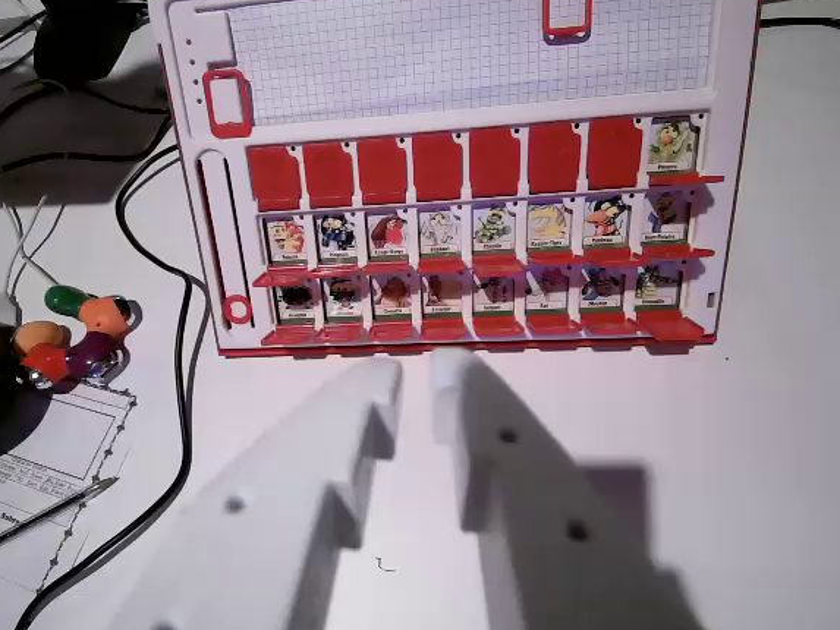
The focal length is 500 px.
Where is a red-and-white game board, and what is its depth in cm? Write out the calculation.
Pixel: (461, 170)
Opposite edges: (185, 167), (738, 167)
Size in the image = 738 - 185 = 553 px
Actual size ≈ 30.8 cm
Distance = focal length * actual size / size in the image = 500 * 30.8 / 553 = 27.8 cm
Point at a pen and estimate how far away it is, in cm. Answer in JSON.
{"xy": [34, 519], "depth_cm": 31.3}
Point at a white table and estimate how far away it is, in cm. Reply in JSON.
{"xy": [782, 463], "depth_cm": 28.0}
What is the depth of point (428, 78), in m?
0.275
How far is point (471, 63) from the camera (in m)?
0.271
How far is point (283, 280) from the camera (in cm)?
31.1
